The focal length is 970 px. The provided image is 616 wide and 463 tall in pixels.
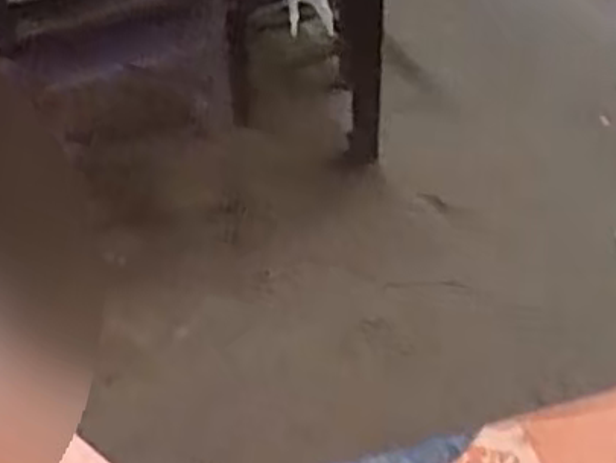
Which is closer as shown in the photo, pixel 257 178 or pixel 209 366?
pixel 209 366

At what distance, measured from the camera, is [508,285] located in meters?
1.598

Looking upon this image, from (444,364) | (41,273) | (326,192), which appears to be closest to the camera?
(41,273)

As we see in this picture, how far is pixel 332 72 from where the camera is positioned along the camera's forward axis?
1.838m

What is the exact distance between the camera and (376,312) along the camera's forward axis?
1.732m

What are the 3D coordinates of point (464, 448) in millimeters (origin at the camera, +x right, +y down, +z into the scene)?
(109, 150, 683)

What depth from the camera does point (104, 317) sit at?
4.887 feet

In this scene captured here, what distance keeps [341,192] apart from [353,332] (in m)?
0.313

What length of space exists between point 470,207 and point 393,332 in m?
0.431

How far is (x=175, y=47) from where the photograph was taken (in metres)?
1.594

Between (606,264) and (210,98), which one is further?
(606,264)

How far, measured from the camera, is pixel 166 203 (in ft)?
5.673

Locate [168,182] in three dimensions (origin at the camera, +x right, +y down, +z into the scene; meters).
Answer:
(-0.245, -0.087, 1.706)

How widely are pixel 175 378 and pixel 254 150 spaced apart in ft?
1.613

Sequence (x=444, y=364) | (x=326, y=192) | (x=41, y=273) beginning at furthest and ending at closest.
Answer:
(x=326, y=192) → (x=444, y=364) → (x=41, y=273)

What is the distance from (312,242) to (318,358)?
0.724 ft

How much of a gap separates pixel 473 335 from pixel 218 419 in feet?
1.493

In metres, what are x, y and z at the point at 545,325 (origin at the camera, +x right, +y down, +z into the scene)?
(0.393, 0.154, 1.609)

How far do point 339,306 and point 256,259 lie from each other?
0.180 m

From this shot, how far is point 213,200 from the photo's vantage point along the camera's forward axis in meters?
1.770

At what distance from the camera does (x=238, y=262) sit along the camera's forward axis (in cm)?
178.7

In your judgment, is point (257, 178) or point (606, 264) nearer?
point (257, 178)

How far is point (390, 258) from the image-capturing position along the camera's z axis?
175.3cm
